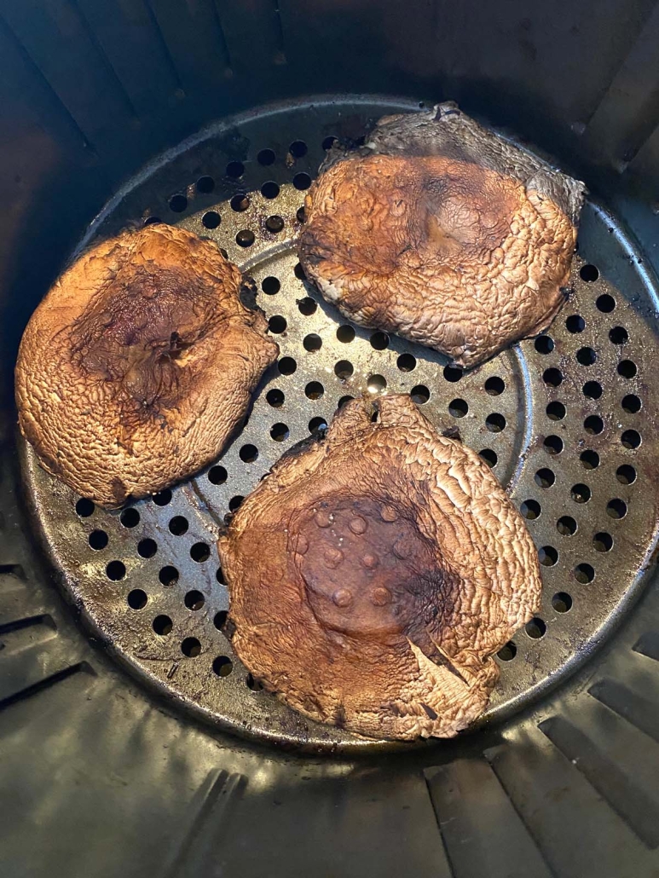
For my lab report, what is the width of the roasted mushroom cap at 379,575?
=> 9.0 centimetres
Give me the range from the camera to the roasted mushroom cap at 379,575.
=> 23.0 centimetres
